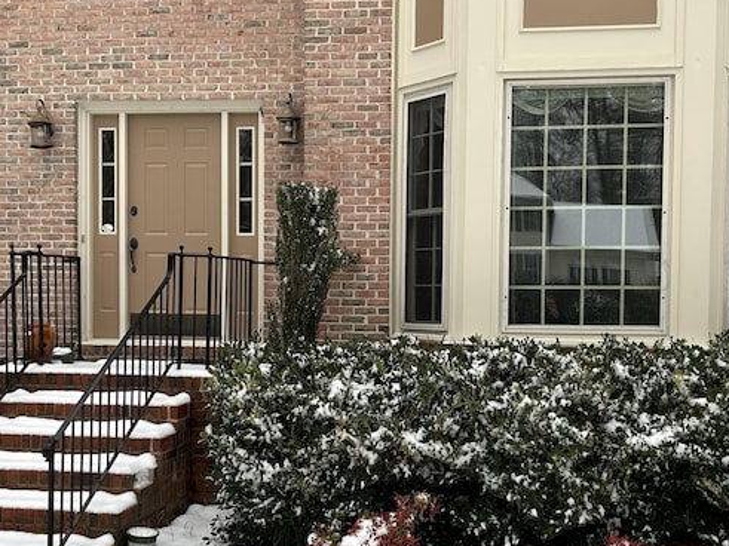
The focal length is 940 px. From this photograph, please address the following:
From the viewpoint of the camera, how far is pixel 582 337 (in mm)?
6674

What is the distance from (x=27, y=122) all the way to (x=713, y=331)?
5753 millimetres

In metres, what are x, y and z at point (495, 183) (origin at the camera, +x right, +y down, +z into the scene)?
(0.93, -0.64, 6.75)

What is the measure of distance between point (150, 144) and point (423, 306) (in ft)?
9.29

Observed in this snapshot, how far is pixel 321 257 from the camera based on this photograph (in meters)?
6.82

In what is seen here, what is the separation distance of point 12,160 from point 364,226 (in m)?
3.18

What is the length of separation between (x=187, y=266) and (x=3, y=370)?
184cm

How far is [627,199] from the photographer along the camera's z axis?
21.8ft

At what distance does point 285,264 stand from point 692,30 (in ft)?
10.6

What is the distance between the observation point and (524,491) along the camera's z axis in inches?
201

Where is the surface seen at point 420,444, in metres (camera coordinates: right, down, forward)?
(0.31, 0.95, 5.20)

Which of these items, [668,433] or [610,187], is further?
[610,187]

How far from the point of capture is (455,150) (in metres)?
6.86

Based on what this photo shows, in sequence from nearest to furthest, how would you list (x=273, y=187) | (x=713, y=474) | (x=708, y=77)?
(x=713, y=474) < (x=708, y=77) < (x=273, y=187)

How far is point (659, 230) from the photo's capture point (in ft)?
21.7

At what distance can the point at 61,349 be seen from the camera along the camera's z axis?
7240 mm

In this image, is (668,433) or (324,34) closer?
(668,433)

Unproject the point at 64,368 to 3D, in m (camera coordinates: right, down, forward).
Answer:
(-2.25, 0.72, 6.98)

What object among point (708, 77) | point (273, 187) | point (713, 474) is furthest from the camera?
point (273, 187)

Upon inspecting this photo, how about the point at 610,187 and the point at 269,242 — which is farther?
the point at 269,242

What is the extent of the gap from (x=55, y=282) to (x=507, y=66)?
401 cm

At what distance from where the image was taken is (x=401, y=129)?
7360mm

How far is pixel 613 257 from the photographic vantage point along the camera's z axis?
6653 millimetres
